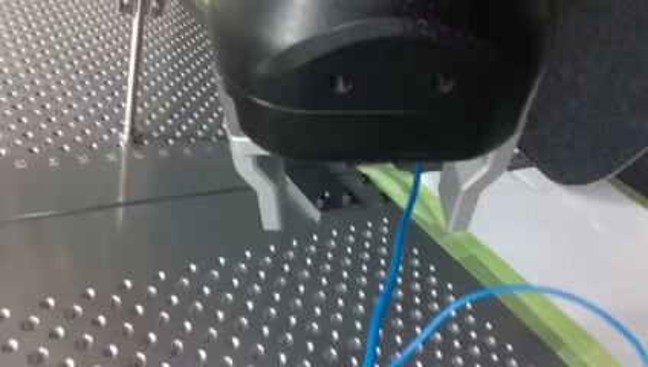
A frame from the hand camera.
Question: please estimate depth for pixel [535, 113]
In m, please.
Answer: 0.631 metres

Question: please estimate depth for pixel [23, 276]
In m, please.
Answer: 0.256 metres

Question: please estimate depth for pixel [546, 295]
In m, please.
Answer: 0.404 metres

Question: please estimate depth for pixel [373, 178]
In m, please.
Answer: 0.459 metres

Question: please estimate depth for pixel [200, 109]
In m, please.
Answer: 0.461 metres

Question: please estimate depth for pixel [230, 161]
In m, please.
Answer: 0.406 metres

